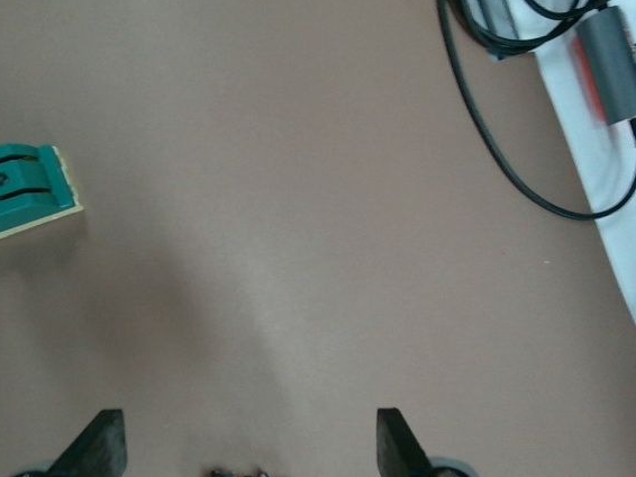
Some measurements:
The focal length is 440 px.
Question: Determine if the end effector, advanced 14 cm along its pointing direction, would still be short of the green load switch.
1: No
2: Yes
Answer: 1

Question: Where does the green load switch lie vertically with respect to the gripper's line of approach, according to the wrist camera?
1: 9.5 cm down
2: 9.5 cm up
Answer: 2

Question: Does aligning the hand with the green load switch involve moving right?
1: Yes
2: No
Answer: 2

